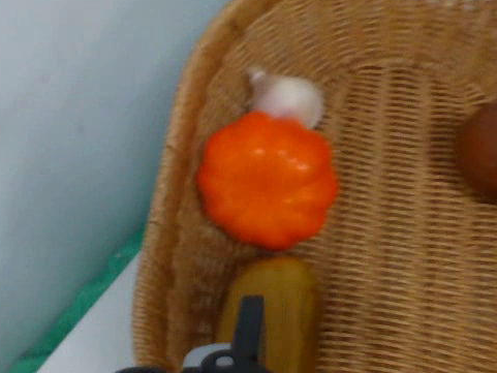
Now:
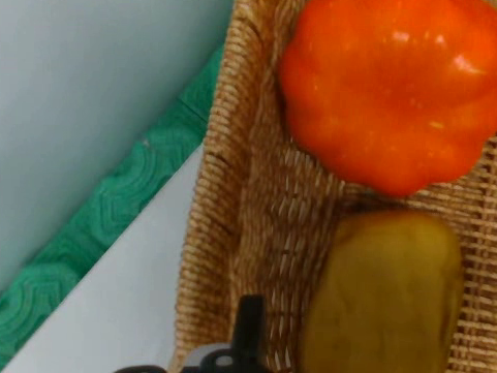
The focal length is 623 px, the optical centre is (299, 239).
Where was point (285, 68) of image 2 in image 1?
[199, 174]
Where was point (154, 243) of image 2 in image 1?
[121, 304]
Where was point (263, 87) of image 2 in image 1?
[186, 187]
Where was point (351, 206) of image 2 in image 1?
[251, 262]
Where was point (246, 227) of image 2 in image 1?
[178, 271]
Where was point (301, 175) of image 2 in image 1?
[217, 244]
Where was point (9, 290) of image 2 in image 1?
out of view
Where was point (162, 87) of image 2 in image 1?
[132, 212]
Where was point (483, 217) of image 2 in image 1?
[337, 264]
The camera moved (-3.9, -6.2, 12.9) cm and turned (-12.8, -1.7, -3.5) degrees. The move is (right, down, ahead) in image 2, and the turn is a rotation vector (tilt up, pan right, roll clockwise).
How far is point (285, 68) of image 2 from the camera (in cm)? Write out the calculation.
Match in image 1: (199, 174)
Lens distortion: small
With the camera's turn undone = (199, 174) rotated by (12.8, 1.7, 3.5) degrees = (222, 22)
Parallax in x = 222 - 285 = -63 px
Pixels from centre = 222 - 299 = -77 px
Depth = (focal length * move right - pixels from centre * move ahead) / parallax = (623 * (-3.9) - (-77) * 12.9) / (-63) = (-2429.7 - (-993.3)) / (-63) = -1436.4 / (-63) = 22.8 cm
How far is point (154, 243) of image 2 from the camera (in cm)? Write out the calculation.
Match in image 1: (121, 304)
Lens distortion: small
With the camera's turn undone = (121, 304) rotated by (12.8, 1.7, 3.5) degrees = (141, 154)
Parallax in y = 154 - 243 = -89 px
Pixels from centre = 154 - 239 = -85 px
Depth = (focal length * move down - pixels from centre * move ahead) / parallax = (623 * (-6.2) - (-85) * 12.9) / (-89) = (-3862.6 - (-1096.5)) / (-89) = -2766.1 / (-89) = 31.1 cm
